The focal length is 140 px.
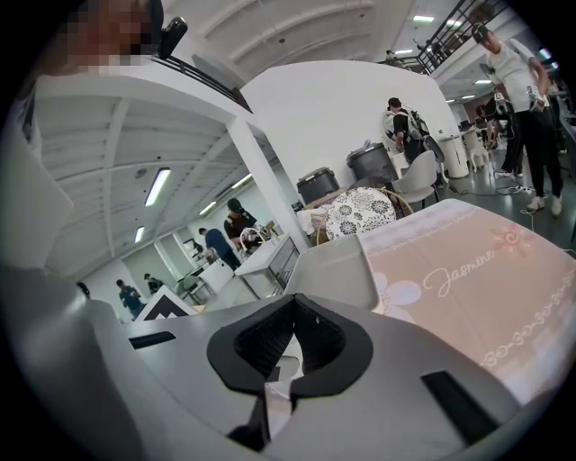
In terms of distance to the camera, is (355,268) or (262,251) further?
(262,251)

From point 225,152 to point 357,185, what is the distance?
281.1cm

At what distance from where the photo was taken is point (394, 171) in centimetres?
153.8

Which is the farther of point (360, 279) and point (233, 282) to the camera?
point (233, 282)

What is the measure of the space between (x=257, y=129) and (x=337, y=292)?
2.86m

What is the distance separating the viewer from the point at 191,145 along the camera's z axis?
1.83 meters

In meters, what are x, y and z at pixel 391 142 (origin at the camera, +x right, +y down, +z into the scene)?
(1.758, -1.562, 1.870)

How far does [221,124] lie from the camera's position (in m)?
1.84

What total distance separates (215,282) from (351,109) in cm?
494.2

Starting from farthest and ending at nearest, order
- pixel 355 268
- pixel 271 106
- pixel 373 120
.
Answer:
pixel 271 106 > pixel 373 120 > pixel 355 268

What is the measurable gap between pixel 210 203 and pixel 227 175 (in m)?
1.36

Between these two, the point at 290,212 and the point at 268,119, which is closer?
the point at 290,212

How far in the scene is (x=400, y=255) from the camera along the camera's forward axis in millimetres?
280

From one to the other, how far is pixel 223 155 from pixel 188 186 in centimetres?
124.8

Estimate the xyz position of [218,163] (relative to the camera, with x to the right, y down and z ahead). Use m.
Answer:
(-1.744, -1.548, 2.745)

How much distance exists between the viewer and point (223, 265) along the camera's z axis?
11.989ft

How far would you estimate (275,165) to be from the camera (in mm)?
4205

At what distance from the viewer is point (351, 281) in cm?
28.5

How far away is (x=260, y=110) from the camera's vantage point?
7.304 ft

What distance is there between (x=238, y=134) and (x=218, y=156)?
1094 millimetres

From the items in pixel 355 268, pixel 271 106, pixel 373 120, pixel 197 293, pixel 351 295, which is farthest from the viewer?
pixel 197 293

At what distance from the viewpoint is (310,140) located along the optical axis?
2.25 metres

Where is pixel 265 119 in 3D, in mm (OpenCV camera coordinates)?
(-555, -2239, 2281)
